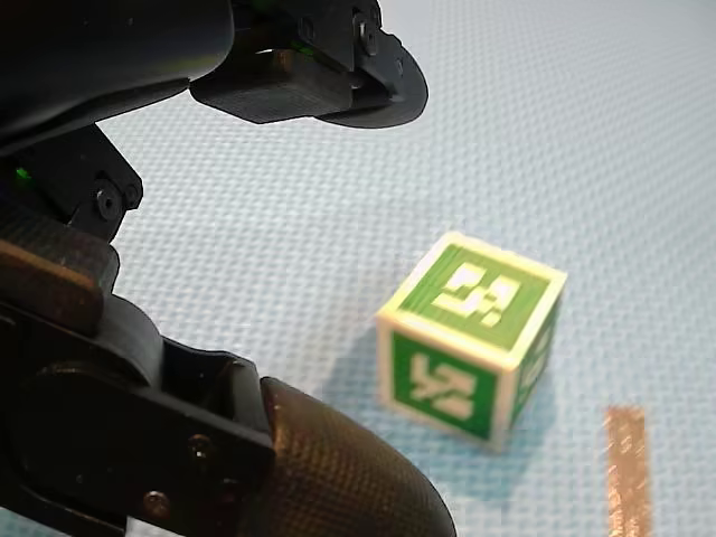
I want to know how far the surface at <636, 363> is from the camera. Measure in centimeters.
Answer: ~19.7 centimeters
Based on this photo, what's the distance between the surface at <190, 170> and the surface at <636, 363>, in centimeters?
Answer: ~17.6 centimeters
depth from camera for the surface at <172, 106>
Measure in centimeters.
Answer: ~32.3 centimeters
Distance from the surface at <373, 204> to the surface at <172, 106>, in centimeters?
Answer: ~11.8 centimeters
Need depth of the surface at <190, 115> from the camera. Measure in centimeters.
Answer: ~31.5 centimeters
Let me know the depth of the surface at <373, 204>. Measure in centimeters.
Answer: ~25.7 centimeters
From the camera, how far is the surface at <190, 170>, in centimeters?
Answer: ~28.3 centimeters
